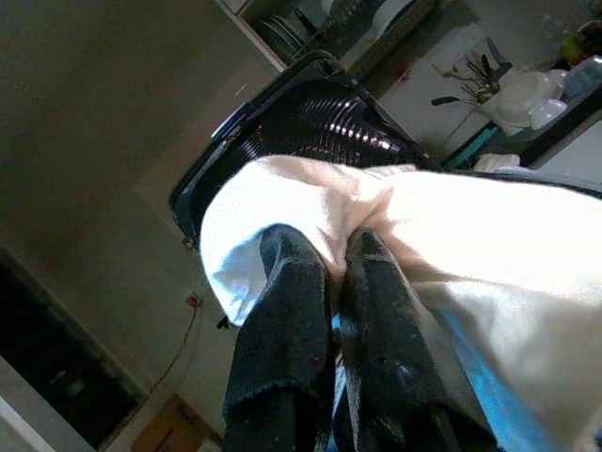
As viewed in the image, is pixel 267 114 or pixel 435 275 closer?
pixel 435 275

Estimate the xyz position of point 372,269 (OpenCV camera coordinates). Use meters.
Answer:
(0.014, 0.009, 0.073)

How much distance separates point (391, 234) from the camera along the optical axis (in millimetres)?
102

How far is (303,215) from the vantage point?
8.5 centimetres

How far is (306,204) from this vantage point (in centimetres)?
8.6

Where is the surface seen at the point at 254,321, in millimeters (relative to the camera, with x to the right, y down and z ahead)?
(-8, 17, 64)

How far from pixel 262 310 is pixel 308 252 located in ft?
0.055

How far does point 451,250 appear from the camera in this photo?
9.9cm

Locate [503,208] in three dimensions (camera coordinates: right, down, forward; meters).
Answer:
(0.055, -0.003, 0.102)

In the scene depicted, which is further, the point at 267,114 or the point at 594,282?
the point at 267,114

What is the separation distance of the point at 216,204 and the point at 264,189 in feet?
0.066

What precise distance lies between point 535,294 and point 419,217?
0.033 m

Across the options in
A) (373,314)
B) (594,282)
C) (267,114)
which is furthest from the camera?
(267,114)

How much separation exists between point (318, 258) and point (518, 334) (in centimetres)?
4.7

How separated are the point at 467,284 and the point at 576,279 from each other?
24 mm

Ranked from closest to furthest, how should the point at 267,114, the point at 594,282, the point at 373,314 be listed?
the point at 373,314, the point at 594,282, the point at 267,114

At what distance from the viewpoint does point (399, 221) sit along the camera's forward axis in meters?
0.105

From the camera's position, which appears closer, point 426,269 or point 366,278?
point 366,278

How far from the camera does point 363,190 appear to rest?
106 mm

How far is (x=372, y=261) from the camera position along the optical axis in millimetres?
76

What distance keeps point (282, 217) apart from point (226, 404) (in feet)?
0.136

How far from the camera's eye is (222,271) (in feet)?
0.360

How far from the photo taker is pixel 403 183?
0.111 meters
